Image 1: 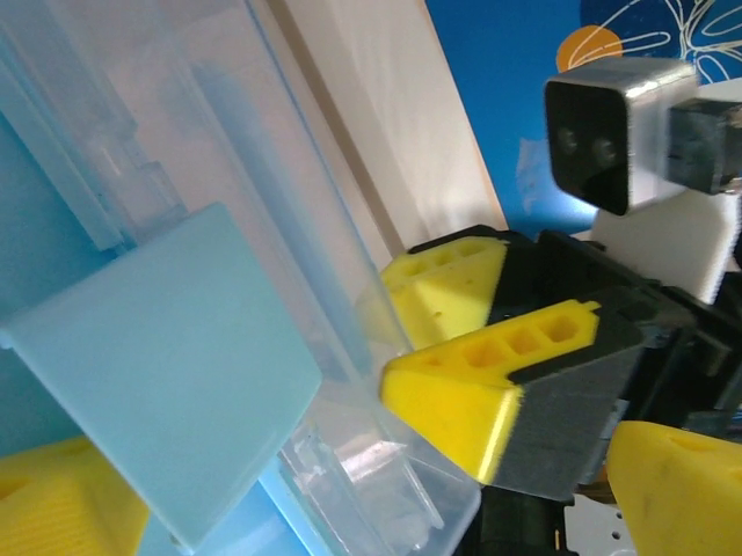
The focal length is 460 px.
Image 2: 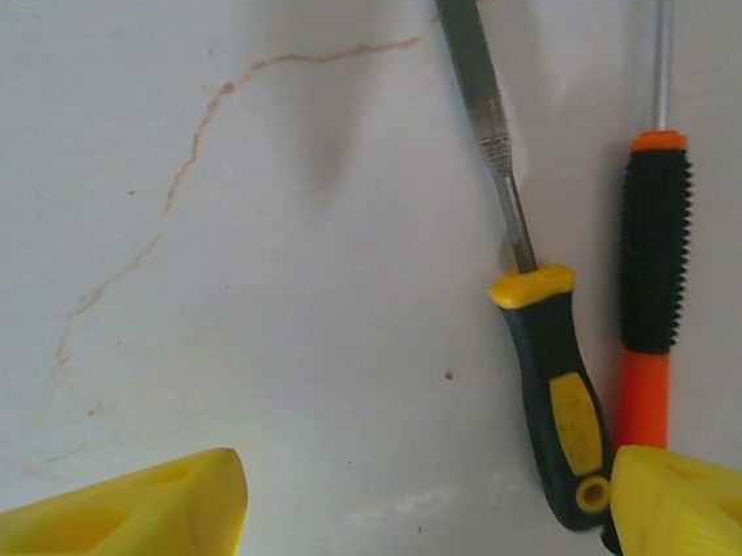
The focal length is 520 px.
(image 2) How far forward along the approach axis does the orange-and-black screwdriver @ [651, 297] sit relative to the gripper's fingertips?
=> 2.7 cm.
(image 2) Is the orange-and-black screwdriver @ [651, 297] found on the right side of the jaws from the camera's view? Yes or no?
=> Yes.
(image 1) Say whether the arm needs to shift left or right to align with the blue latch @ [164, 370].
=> Left.
